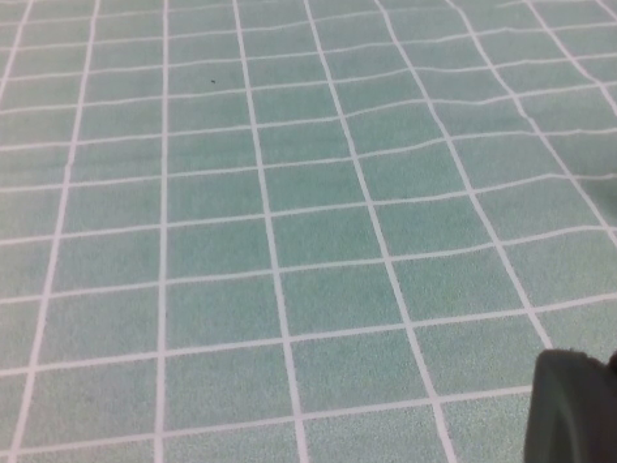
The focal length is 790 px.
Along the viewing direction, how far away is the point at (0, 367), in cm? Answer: 29.5 cm
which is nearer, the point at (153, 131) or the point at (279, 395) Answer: The point at (279, 395)
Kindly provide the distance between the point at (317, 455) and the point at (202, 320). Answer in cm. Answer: 7.9 cm
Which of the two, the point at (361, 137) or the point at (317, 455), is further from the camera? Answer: The point at (361, 137)
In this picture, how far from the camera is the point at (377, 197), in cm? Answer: 37.3 cm
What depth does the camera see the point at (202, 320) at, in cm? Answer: 31.3 cm
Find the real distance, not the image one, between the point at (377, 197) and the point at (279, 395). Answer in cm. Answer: 12.6 cm
